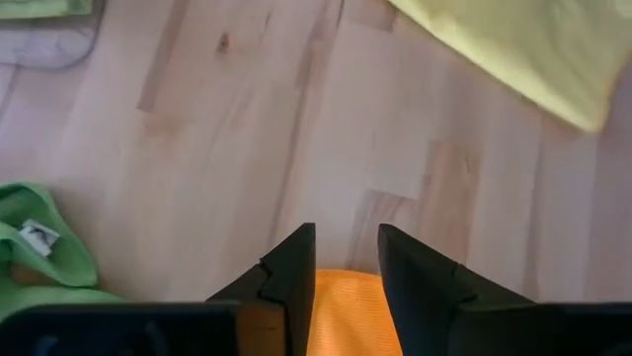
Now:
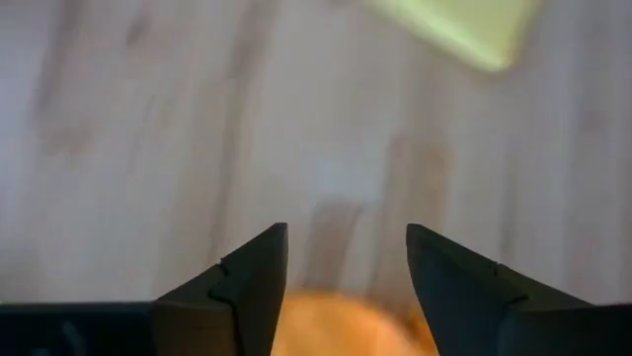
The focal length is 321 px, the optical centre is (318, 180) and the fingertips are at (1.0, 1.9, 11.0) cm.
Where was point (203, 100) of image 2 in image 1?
[273, 104]
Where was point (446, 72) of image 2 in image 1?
[481, 87]
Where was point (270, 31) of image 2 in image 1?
[332, 48]
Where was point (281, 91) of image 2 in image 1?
[338, 99]
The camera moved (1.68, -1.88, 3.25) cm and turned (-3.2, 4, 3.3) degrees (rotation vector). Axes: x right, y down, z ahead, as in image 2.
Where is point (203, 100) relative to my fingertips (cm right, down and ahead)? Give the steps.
In image 1: (273, 104)
Lens distortion: small
Without the rotation = (273, 104) rotated by (3.2, -4, -3.3) degrees = (244, 87)
Disparity in x = 244 - 203 = 41 px
Pixels from centre = 244 - 318 = -74 px
Depth = (focal length * move right - pixels from centre * move ahead) / disparity = (321 * 1.68 - (-74) * 3.25) / 41 = (539.28 - (-240.5)) / 41 = 779.78 / 41 = 19.0 cm
Right of the camera = (x - centre x) * depth / focal length = (203 - 318) * 19.0 / 321 = -6.8 cm
Down from the camera = (y - centre y) * depth / focal length = (100 - 180) * 19.0 / 321 = -4.7 cm
From the fingertips = (right, down, depth) - fingertips = (-6.8, -4.7, 19.0) - (1.0, 1.9, 11.0) = (-7.8, -6.6, 8.0) cm
If I closed now, would that point be between the fingertips? no
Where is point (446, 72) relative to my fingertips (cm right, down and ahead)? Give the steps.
In image 1: (481, 87)
Lens distortion: small
Without the rotation = (481, 87) rotated by (3.2, -4, -3.3) degrees = (450, 62)
Disparity in y = 62 - 72 = -10 px
Pixels from centre = 62 - 180 = -118 px
Depth = (focal length * move down - pixels from centre * move ahead) / disparity = (321 * (-1.88) - (-118) * 3.25) / (-10) = (-603.48 - (-383.5)) / (-10) = -219.98 / (-10) = 22.0 cm
Right of the camera = (x - centre x) * depth / focal length = (446 - 318) * 22.0 / 321 = 8.8 cm
Down from the camera = (y - centre y) * depth / focal length = (72 - 180) * 22.0 / 321 = -7.4 cm
From the fingertips = (right, down, depth) - fingertips = (8.8, -7.4, 22.0) - (1.0, 1.9, 11.0) = (7.8, -9.3, 11.0) cm
If I closed now, would that point be between the fingertips? no
